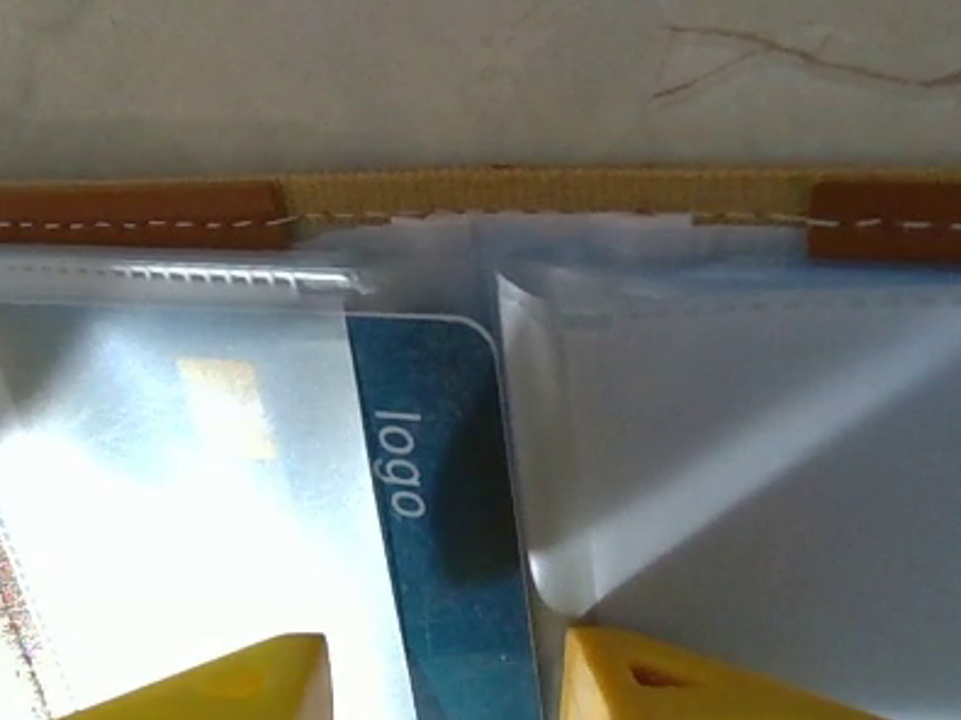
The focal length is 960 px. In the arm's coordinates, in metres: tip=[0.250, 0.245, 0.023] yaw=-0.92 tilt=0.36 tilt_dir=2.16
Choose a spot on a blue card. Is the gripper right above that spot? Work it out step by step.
Blue card: pixel (441, 516)
Spot straight below the gripper: (459, 654)
Error right in the picture ≈ 0.000 m
Error up in the picture ≈ 0.018 m
Picture right, in the arm's axes = (cos(yaw), sin(yaw)) = (cos(-0.92), sin(-0.92)) = (0.606, -0.796)
Picture up, in the arm's axes = (-sin(yaw), cos(yaw)) = (0.796, 0.606)
Move = error right × picture right + error up × picture up = 0.000 × (0.606, -0.796) + 0.018 × (0.796, 0.606) = (0.014, 0.011) m
Target = tip + move = (0.250, 0.245) + (0.014, 0.011) = (0.264, 0.256) m
Distance to move = √(0.014² + 0.011²) = 0.018 m
Lined up (within 0.02 m)? 0.018 < 0.02, so yes
